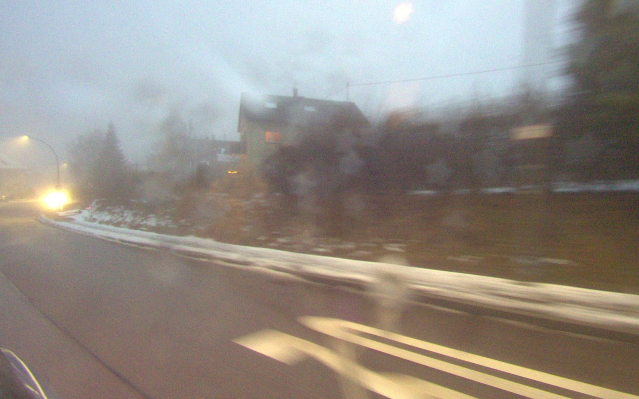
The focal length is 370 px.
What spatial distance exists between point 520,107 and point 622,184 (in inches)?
90.4

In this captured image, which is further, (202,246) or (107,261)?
(202,246)

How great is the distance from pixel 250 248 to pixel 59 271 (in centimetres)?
461

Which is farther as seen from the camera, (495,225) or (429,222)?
(429,222)

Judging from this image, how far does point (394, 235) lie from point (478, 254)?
2.01 metres

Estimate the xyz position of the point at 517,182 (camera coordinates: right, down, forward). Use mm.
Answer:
(4269, -355, 7890)

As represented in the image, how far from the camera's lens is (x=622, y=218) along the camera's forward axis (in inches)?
243

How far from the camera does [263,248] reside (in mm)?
10718

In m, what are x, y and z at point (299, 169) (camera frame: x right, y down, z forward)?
(-0.64, -0.91, 11.76)

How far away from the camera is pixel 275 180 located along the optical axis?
42.5 ft

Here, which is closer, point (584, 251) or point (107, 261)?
point (584, 251)

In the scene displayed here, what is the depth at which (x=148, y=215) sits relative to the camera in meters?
18.7

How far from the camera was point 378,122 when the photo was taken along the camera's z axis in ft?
32.5

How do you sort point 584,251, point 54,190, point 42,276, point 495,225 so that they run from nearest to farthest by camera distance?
point 584,251
point 495,225
point 42,276
point 54,190

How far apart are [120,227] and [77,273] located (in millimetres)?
12445

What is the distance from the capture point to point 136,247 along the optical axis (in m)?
12.5

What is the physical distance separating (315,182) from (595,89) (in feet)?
25.4

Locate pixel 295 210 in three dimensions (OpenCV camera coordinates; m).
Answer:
(-0.72, 0.33, 11.54)

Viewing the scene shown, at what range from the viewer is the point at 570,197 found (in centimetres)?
707

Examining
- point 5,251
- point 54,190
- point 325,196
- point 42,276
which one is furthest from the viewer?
point 54,190

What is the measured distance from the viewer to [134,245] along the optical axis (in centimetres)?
1263

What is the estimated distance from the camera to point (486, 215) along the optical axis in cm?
765

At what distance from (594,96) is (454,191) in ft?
10.6
